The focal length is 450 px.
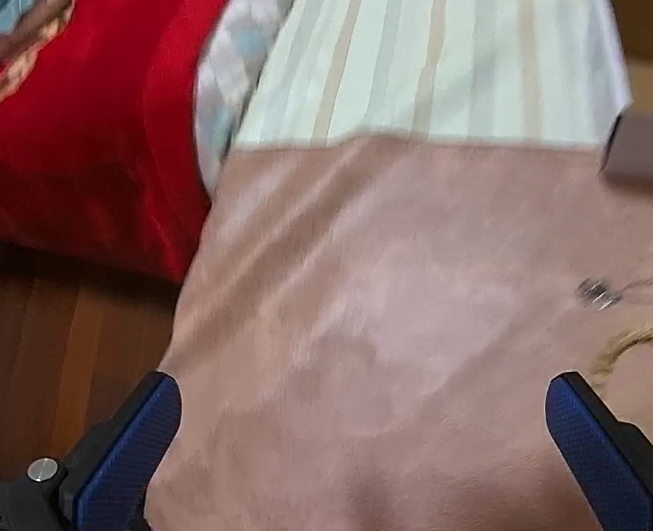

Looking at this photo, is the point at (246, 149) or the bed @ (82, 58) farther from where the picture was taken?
Farther: the bed @ (82, 58)

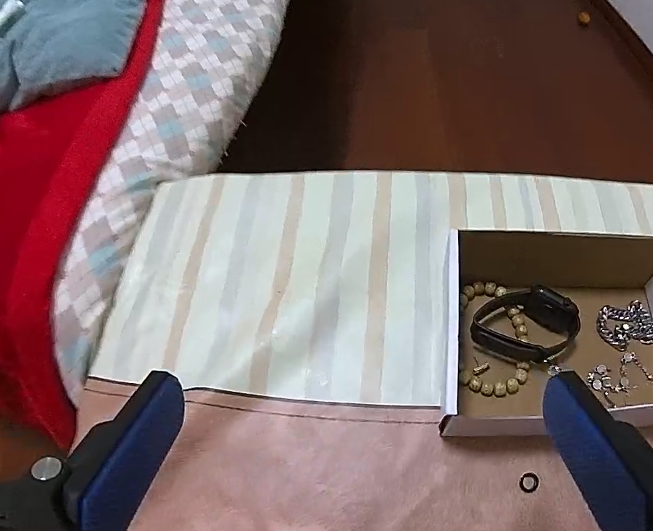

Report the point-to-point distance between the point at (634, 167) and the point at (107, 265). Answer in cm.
It's about 114 cm.

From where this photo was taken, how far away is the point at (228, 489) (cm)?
Its depth is about 28 cm.

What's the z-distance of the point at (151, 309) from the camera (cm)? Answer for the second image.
About 36 cm from the camera.

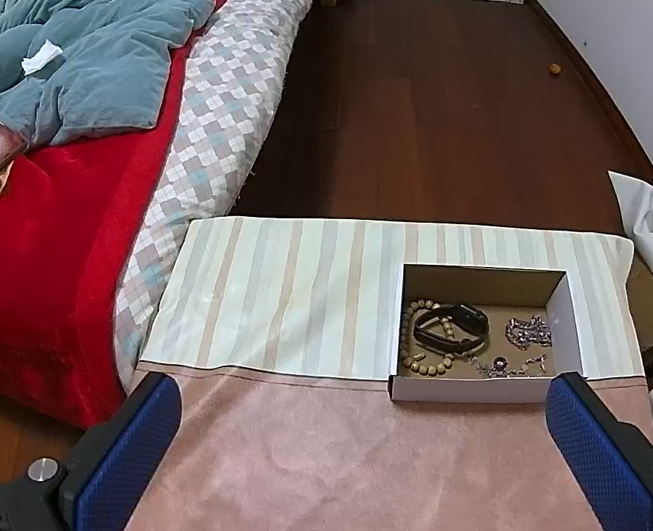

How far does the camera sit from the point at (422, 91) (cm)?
Around 150 cm.

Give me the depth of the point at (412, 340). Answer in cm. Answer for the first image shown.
Approximately 26 cm.

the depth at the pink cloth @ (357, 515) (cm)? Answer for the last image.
About 37 cm.

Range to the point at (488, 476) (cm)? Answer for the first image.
It's 22 cm away.

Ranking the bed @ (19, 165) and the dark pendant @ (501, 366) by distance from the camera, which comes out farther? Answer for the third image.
I think the bed.

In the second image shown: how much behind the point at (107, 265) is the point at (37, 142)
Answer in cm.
Looks like 6 cm.

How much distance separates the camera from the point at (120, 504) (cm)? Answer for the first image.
The point at (120, 504) sits about 8 cm away.

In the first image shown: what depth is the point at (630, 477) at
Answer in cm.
The depth is 6 cm.

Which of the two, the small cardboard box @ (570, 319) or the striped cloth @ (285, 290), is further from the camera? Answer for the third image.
My answer is the striped cloth.

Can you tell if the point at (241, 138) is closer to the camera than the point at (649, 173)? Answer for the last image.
Yes.

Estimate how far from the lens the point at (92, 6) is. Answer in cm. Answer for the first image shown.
I'd say 47 cm.

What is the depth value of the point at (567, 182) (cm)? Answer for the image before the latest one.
The depth is 37 cm.

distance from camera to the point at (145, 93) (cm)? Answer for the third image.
66 cm or so.

